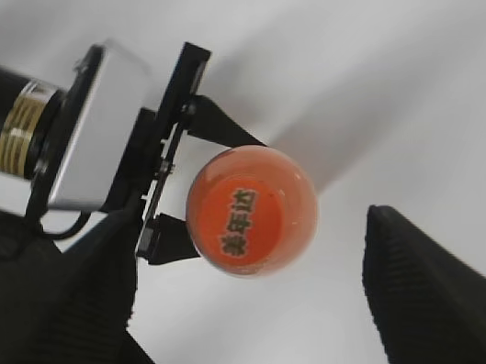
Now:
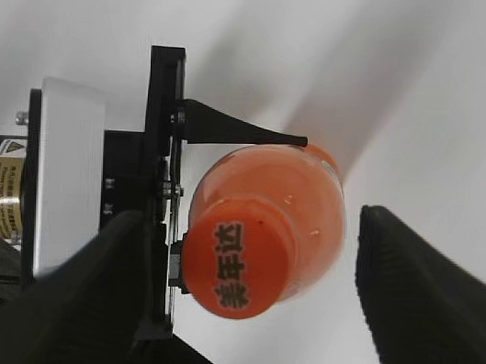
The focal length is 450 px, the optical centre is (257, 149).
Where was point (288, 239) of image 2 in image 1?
[286, 215]
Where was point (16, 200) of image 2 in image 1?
[29, 136]
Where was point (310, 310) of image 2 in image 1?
[241, 316]
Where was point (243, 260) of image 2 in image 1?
[250, 220]
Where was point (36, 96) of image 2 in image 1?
[96, 52]
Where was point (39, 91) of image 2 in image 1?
[101, 48]
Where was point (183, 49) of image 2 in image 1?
[209, 53]
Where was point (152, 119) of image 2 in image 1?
[167, 104]
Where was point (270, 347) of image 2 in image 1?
[195, 342]
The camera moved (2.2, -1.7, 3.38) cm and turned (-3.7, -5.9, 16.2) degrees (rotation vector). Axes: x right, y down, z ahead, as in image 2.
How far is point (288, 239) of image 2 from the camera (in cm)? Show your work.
Same point in image 1: (286, 215)
Lens distortion: small
Without the rotation = (286, 215) rotated by (3.7, 5.9, -16.2) degrees = (345, 169)
Disparity in y = 169 - 239 = -70 px
Pixels from centre = 169 - 149 = 20 px
Depth = (focal length · move down - pixels from centre · move ahead) / disparity = (450 · (-1.7) - 20 · 3.38) / (-70) = (-765 - 67.6) / (-70) = -832.6 / (-70) = 11.9 cm
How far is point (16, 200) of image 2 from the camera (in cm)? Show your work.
Same point in image 1: (29, 136)
Lens distortion: small
Without the rotation = (29, 136) rotated by (3.7, 5.9, -16.2) degrees = (85, 163)
Disparity in x = 85 - 16 = 69 px
Pixels from centre = 85 - 257 = -172 px
Depth = (focal length · move right - pixels from centre · move ahead) / disparity = (450 · 2.2 - (-172) · 3.38) / 69 = (990 - (-581.36)) / 69 = 1571.36 / 69 = 22.8 cm
